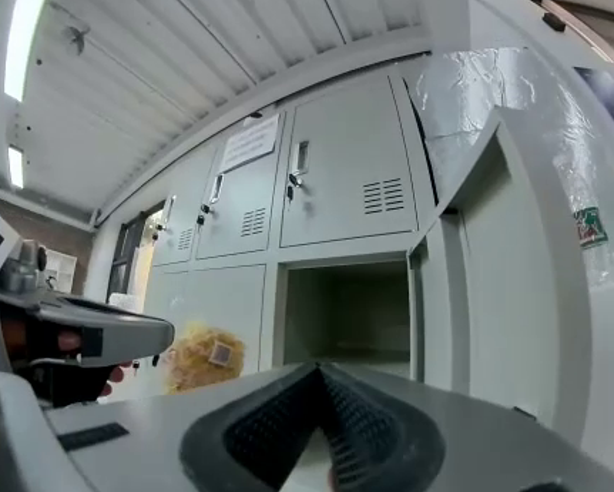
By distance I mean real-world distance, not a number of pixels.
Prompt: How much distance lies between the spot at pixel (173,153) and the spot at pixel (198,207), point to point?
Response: 178 cm

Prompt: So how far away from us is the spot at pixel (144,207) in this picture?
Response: 267 cm

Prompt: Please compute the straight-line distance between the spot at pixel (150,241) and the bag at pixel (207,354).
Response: 286 cm

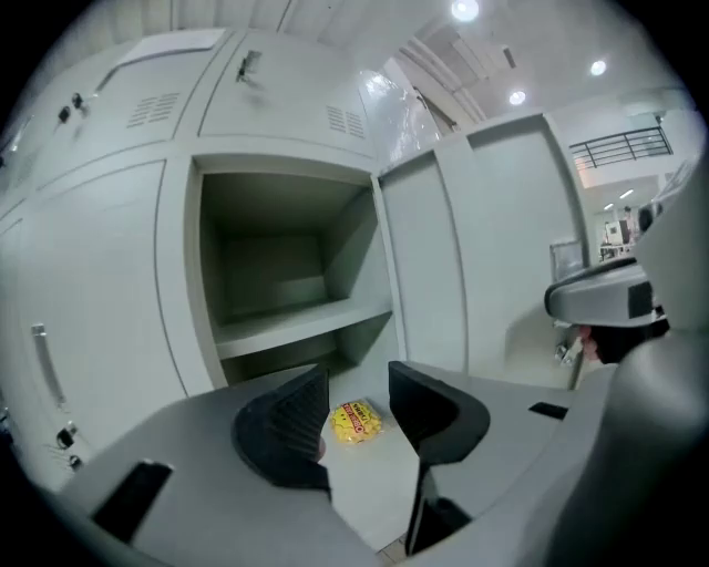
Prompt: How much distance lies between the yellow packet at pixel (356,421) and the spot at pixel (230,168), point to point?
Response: 40 cm

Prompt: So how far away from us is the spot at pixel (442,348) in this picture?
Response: 21 cm

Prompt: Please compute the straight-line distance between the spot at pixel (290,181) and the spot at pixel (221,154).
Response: 12 cm

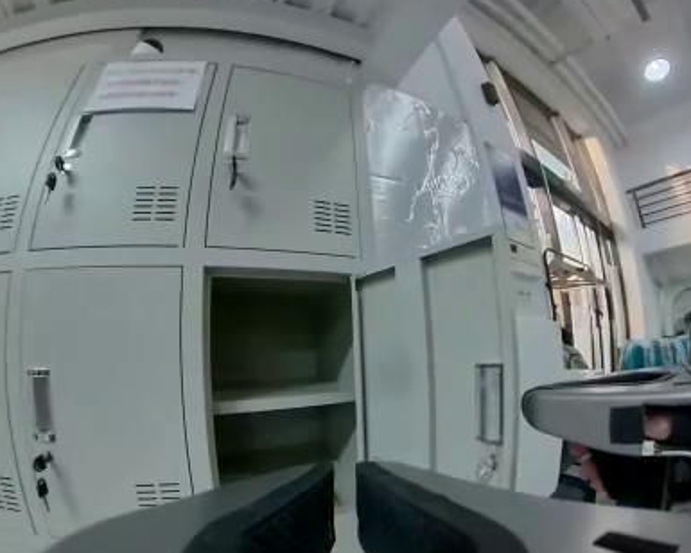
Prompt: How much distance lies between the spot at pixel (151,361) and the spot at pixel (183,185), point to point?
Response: 27 cm

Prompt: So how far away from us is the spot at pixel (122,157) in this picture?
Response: 36 cm

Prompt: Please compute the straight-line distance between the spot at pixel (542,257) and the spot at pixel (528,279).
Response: 30 cm

